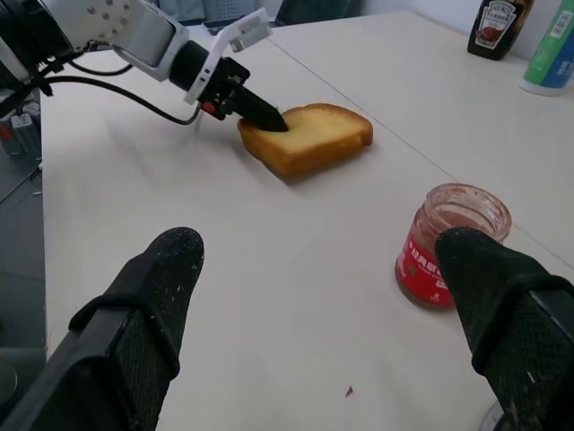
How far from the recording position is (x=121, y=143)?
0.407 m

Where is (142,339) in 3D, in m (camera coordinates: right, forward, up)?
(-0.026, 0.064, -0.023)

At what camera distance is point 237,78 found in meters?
0.376

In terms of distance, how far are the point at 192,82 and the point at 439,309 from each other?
1.037ft

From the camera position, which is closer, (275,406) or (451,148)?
(275,406)

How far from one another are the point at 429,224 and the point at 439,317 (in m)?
0.077

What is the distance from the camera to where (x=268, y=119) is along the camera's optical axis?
392 mm

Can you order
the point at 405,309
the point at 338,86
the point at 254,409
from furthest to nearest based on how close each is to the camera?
1. the point at 338,86
2. the point at 405,309
3. the point at 254,409

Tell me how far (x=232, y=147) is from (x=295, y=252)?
167 millimetres

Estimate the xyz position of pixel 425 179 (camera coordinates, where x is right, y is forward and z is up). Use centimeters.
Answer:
(15.5, 38.1, 3.9)

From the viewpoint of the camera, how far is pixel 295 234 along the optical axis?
0.315 metres

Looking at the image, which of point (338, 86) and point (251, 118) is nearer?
point (251, 118)

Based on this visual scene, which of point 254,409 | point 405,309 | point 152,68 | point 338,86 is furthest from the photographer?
point 338,86

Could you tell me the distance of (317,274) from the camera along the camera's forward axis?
0.928 ft

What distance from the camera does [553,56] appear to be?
1.650 ft

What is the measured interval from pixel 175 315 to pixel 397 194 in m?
0.319

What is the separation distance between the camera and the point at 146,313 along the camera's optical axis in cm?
6.6

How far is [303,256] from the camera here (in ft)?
0.970

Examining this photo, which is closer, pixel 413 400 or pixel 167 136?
pixel 413 400

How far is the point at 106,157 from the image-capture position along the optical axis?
0.386 m

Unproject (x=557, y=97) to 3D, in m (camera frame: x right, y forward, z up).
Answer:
(0.421, 0.537, 0.180)

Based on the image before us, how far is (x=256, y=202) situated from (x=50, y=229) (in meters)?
0.185

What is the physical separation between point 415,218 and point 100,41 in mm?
319
